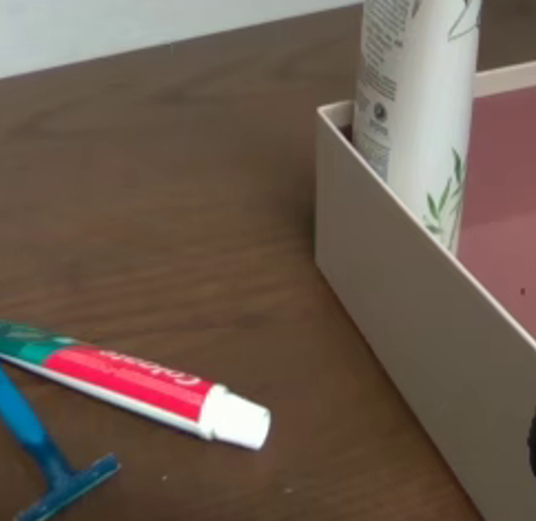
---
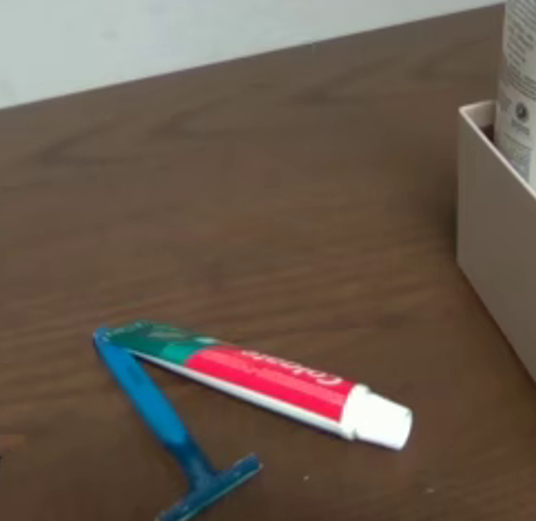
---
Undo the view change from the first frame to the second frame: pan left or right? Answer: right
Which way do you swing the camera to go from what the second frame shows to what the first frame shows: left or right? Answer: right
